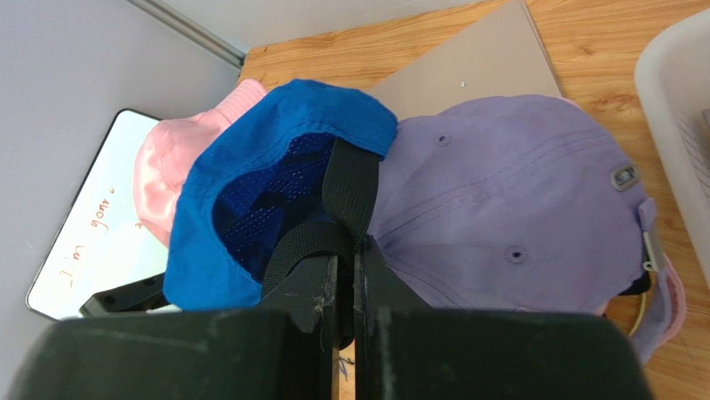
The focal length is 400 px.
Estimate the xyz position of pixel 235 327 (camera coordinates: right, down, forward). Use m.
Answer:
(-0.010, 0.011, 0.033)

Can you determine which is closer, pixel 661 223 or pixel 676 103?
pixel 676 103

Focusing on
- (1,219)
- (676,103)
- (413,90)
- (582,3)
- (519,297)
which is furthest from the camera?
(1,219)

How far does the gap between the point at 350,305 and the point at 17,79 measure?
0.863 meters

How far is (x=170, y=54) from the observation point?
2.809 ft

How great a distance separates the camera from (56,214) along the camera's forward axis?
76.0 cm

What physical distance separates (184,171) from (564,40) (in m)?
0.440

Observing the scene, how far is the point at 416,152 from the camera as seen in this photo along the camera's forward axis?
0.192 m

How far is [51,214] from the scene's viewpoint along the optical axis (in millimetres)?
753

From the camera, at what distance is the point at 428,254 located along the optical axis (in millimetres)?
176

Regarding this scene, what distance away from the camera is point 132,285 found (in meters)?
0.313

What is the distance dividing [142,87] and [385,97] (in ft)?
1.818

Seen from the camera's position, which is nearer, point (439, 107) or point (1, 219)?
point (439, 107)

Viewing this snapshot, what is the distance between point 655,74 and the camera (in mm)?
280

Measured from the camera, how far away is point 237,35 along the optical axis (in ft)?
2.809

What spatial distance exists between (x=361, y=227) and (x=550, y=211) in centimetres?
9.5

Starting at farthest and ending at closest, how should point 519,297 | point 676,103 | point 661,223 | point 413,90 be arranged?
1. point 413,90
2. point 661,223
3. point 676,103
4. point 519,297

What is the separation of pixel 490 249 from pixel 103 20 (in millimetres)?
877

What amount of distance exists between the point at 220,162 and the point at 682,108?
1.075 ft

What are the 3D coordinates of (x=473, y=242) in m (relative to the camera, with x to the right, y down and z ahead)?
(0.051, 0.018, 0.175)

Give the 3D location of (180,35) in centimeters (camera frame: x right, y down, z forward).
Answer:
(-38.0, -35.8, 86.4)

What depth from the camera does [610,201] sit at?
186 millimetres

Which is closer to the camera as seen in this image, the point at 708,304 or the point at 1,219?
the point at 708,304
